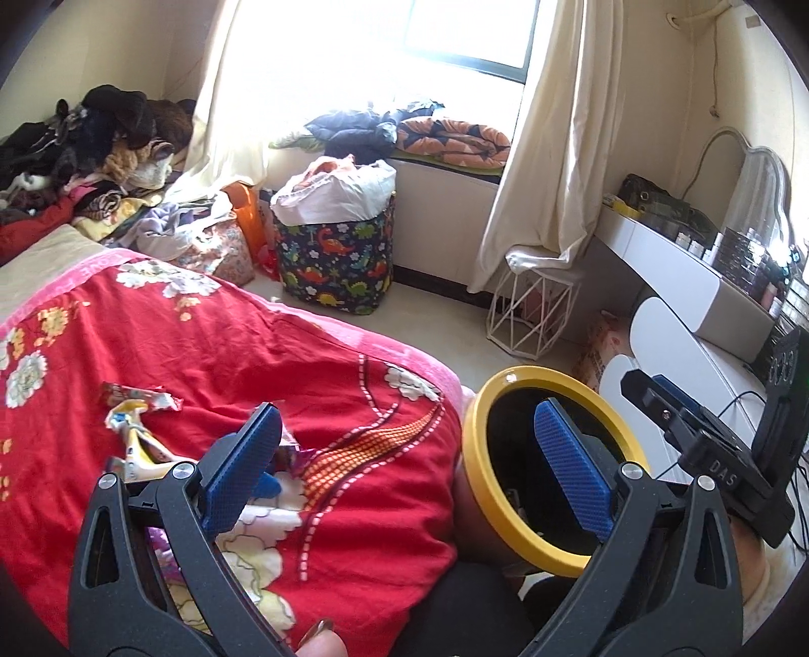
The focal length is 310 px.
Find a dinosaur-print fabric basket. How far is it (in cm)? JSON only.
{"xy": [335, 265], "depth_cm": 119.1}
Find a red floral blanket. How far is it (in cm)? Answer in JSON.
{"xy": [352, 544], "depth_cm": 19.7}
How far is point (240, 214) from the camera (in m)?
1.323
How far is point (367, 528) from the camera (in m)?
0.208
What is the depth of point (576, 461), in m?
0.077
